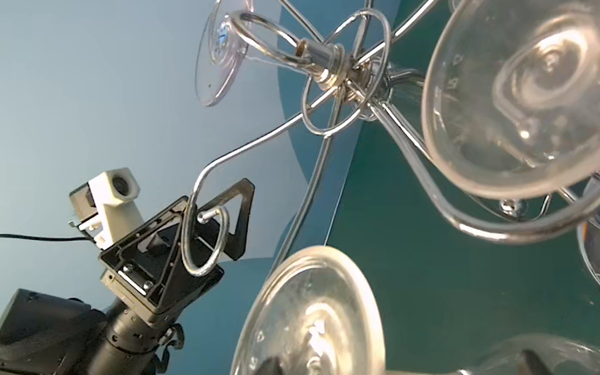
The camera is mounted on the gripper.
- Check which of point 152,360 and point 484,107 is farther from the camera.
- point 152,360
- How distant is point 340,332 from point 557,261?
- 36 cm
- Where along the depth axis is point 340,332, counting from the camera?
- 13 cm
